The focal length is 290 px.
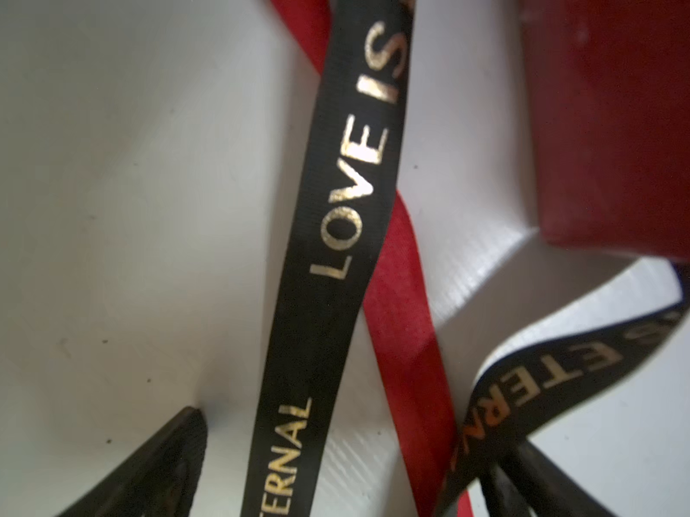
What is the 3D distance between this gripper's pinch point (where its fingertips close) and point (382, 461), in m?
0.022

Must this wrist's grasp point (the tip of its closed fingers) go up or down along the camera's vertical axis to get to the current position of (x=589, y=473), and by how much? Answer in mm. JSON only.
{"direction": "down", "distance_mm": 20}

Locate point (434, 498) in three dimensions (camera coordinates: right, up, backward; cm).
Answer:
(3.2, -7.9, -10.2)

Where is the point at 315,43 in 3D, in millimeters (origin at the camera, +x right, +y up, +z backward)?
(-7, 50, -71)

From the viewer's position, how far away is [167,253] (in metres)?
0.084

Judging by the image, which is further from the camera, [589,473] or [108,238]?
[589,473]

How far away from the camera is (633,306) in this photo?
8.9 cm

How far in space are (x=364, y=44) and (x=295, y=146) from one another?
0.092 feet

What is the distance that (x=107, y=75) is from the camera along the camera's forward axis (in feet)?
0.241

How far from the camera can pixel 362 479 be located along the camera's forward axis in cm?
10.2

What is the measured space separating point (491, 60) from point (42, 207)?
0.419ft

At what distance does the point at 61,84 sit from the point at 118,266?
0.153ft

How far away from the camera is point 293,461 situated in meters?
0.099

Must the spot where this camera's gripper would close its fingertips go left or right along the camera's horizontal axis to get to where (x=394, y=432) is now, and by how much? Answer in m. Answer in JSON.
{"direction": "right", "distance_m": 0.019}

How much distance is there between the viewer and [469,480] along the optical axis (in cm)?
8.6

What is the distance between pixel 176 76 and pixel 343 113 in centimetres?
4.5

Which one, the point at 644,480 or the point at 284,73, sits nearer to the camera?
the point at 284,73

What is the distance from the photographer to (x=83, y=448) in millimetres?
98

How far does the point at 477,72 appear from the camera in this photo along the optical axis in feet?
0.241

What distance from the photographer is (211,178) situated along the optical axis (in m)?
0.079

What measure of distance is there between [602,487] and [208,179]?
163mm

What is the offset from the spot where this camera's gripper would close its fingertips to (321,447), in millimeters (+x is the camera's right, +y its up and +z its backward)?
(-6, -10, -4)

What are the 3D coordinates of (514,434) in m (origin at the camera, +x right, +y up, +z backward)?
(0.043, -0.042, -0.074)

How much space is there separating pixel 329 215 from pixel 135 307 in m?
0.066
